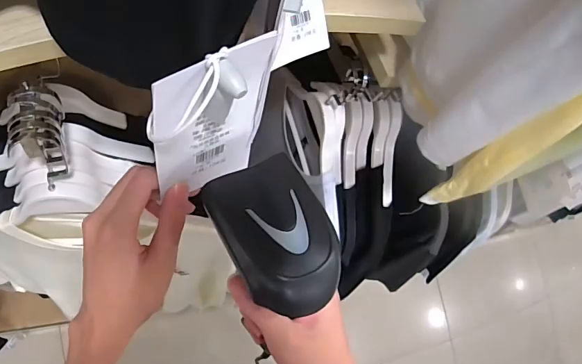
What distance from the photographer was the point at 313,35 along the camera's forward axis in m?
0.349

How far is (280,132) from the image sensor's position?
0.831 metres

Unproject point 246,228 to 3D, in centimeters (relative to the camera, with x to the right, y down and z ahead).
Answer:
(-2.6, 2.8, 25.4)

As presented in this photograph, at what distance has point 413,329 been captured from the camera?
1.759 meters

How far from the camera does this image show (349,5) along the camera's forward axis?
36.4 cm

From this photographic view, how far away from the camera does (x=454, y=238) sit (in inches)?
33.85

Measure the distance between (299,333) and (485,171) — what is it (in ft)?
0.714

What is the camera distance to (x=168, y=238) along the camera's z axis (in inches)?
11.19

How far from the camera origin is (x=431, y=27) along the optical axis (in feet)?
1.323

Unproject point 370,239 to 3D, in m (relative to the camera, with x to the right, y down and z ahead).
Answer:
(0.140, 0.095, 0.730)

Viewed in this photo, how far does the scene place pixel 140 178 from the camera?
267 mm

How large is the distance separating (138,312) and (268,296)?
10.3 cm

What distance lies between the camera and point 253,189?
26.4 cm

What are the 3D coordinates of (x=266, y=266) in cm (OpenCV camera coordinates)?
(-1.5, 5.1, 25.4)
